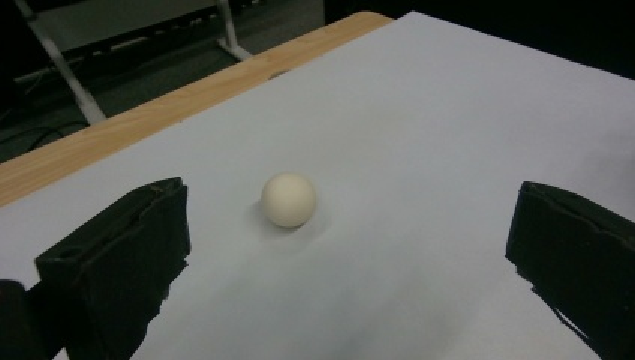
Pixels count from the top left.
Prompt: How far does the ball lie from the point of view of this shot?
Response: 220 millimeters

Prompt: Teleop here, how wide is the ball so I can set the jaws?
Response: 39 millimeters

